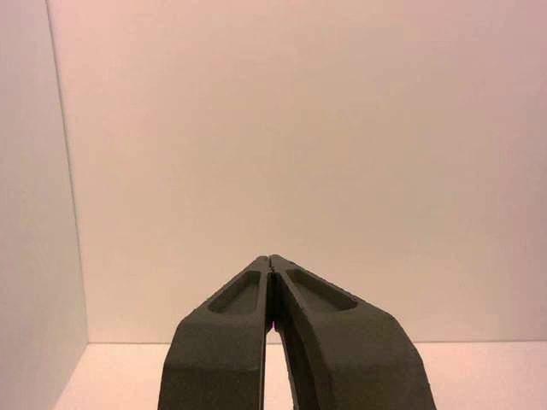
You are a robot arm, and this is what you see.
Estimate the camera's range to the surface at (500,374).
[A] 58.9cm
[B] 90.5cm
A

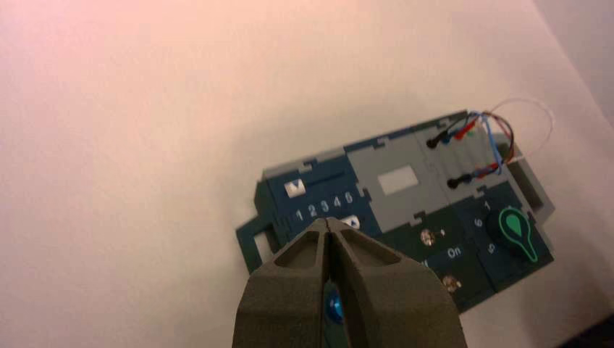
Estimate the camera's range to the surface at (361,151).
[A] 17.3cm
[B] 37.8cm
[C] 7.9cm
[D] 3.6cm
B

